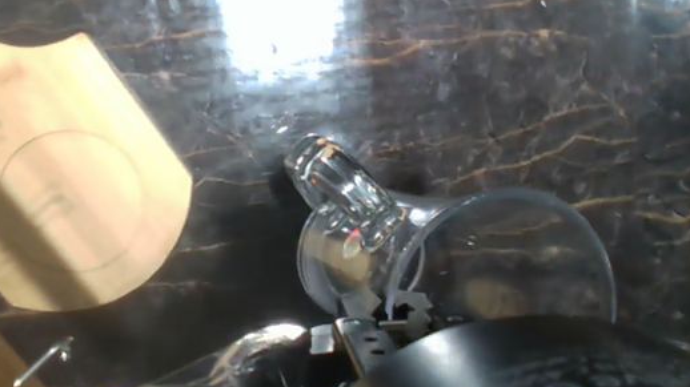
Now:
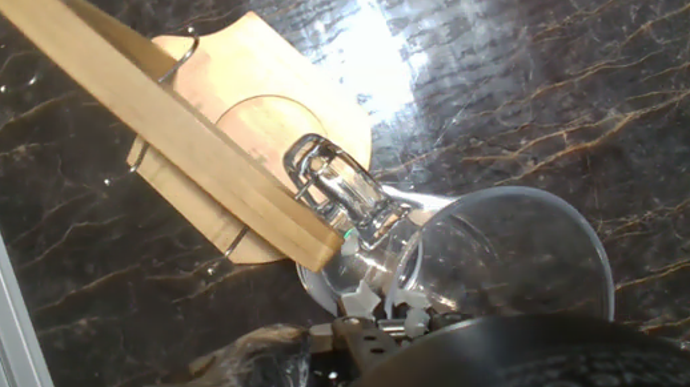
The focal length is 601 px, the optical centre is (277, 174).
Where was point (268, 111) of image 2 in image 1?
[83, 150]
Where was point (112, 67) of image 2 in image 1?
out of view
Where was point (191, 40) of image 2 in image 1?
[7, 50]
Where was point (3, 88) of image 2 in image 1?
out of view
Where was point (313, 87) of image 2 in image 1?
[140, 141]
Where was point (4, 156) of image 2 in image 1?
out of view
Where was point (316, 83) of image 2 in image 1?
[144, 137]
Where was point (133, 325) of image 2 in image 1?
out of view
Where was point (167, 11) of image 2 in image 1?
out of view
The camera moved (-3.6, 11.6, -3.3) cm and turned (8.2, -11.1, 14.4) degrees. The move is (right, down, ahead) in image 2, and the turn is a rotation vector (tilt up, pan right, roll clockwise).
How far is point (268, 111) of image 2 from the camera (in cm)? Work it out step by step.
Same point in image 1: (83, 150)
Lens distortion: small
Corrected for the turn = (83, 150) rotated by (-8.2, 11.1, -14.4) degrees = (214, 268)
Shift in y = 268 - 111 = 157 px
Pixels from centre = 268 - 174 = 94 px
Depth = (focal length * move down - pixels from centre * move ahead) / shift = (601 * 11.6 - 94 * (-3.3)) / 157 = (6971.6 - (-310.2)) / 157 = 7281.8 / 157 = 46.4 cm
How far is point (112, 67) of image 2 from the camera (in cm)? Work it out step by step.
Same point in image 1: out of view, so can't triangulate
Estimated depth ~ 24.2 cm
